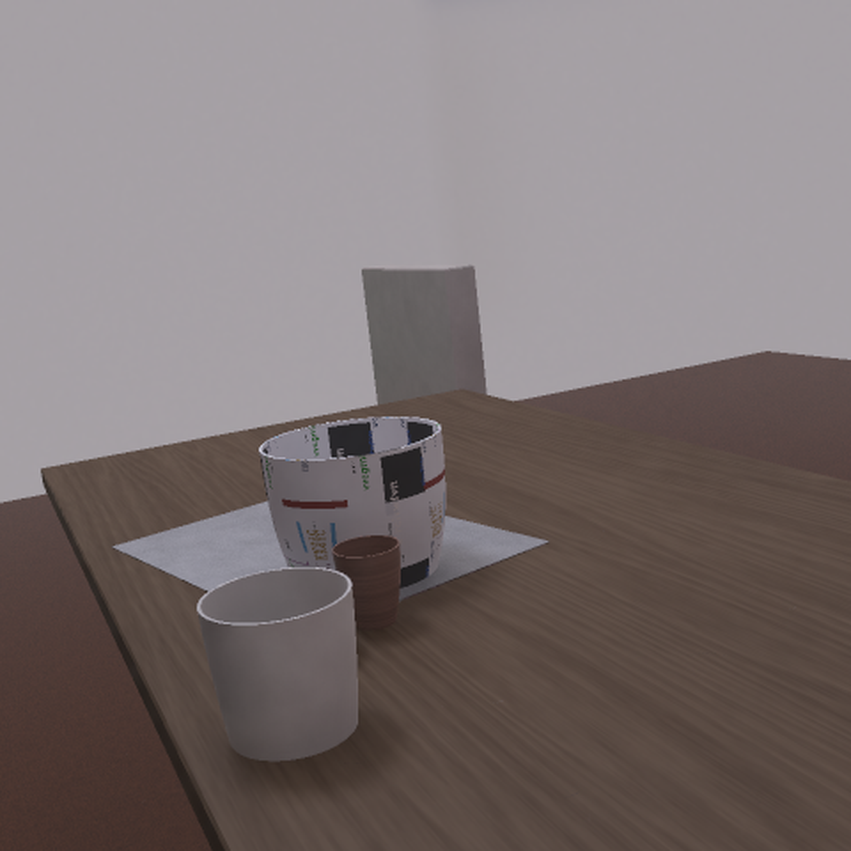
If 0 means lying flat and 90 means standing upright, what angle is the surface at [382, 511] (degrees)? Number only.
86
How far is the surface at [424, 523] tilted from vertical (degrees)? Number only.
8
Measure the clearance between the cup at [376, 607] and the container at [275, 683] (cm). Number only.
9.0
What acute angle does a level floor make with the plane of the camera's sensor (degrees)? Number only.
78
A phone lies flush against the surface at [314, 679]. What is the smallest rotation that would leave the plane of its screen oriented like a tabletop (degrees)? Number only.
86
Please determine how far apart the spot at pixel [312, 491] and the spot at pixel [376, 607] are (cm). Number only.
11.0
